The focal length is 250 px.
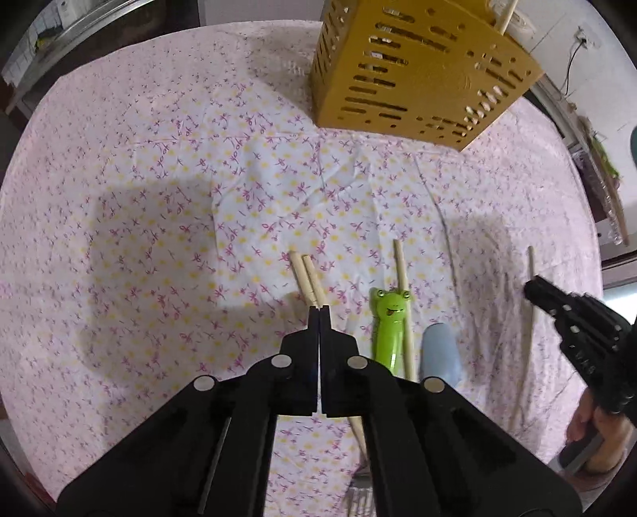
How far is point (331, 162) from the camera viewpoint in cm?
16.4

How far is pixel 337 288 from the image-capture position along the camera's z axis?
147mm

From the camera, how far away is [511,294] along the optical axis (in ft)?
0.58

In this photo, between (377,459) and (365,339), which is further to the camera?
(365,339)

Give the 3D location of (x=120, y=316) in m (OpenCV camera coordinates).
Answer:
(-0.124, 0.040, 0.114)

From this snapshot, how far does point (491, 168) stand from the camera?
207 millimetres

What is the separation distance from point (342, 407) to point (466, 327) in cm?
14.1

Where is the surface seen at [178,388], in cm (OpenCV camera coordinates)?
(-8.4, 8.1, 11.4)

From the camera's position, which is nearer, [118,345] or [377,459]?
[377,459]

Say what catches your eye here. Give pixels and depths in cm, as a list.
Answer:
- frog-handled fork (388, 322): 14.0 cm
- pale blue spoon (440, 350): 14.9 cm
- floral tablecloth (139, 199): 13.1 cm

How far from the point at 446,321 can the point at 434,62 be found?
177 mm

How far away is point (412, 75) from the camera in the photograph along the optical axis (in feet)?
0.39

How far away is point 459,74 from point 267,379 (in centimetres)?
19.9

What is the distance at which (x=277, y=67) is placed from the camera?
0.578 feet

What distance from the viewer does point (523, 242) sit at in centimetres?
19.5

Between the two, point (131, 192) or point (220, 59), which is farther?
point (220, 59)

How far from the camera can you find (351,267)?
151 millimetres

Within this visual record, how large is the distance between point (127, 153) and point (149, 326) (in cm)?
13.0
